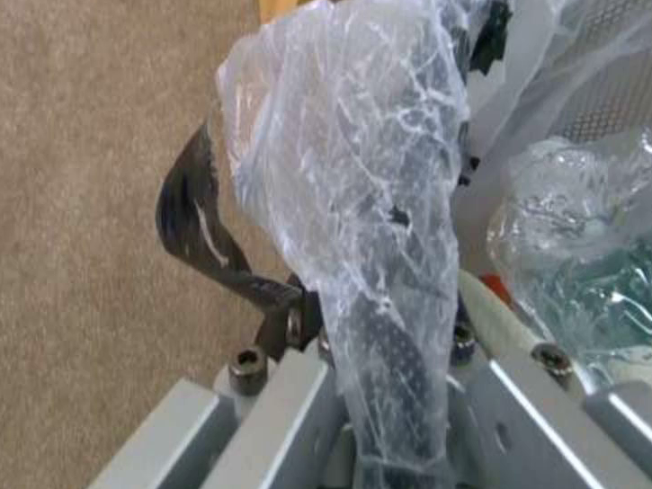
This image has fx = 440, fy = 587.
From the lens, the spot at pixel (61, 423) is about 0.392 metres away.
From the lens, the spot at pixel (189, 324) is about 0.448 metres away.
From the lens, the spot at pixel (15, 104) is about 0.481 metres away.
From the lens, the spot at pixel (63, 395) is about 0.399 metres away.
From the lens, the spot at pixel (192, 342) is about 0.443 metres away.
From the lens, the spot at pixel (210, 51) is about 0.563 metres away.
